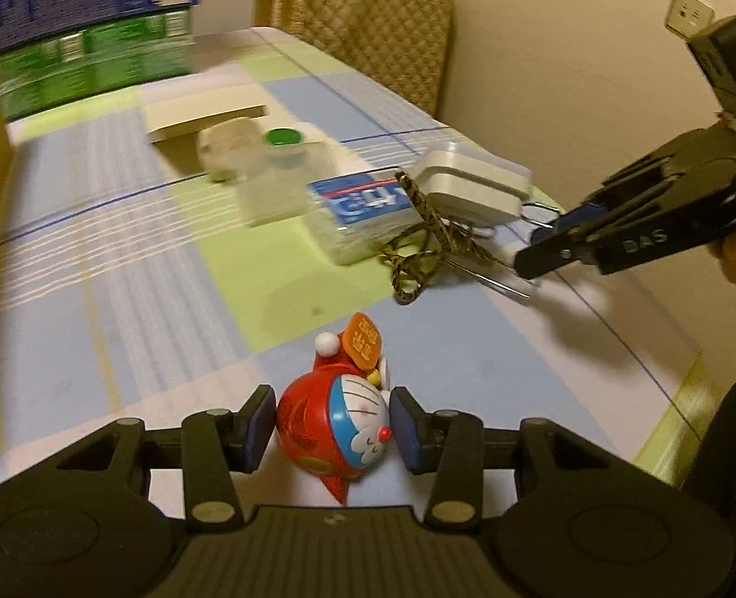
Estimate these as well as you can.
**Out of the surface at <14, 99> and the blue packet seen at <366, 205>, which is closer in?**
the blue packet seen at <366, 205>

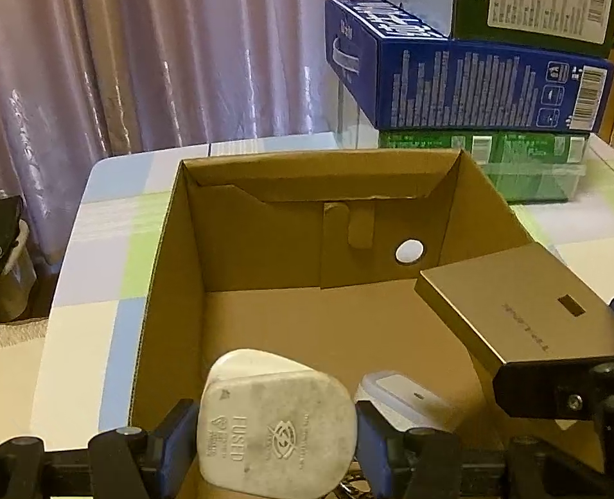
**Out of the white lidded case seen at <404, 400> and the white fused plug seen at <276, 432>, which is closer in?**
the white fused plug

